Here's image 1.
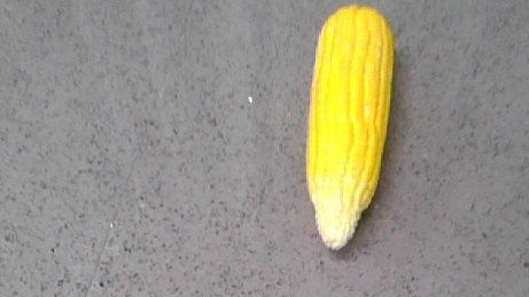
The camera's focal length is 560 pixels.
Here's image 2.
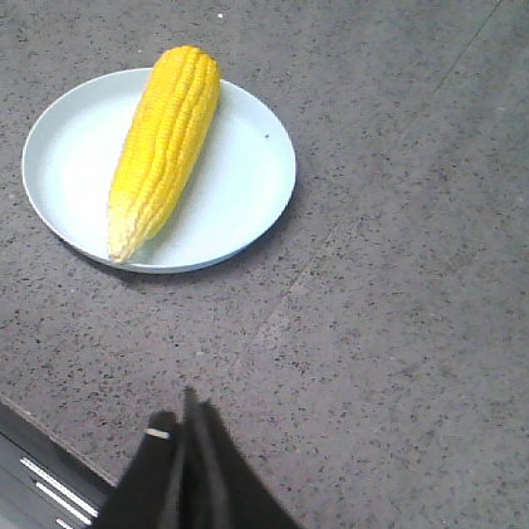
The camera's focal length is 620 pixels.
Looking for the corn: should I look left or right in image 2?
left
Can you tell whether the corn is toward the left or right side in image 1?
right
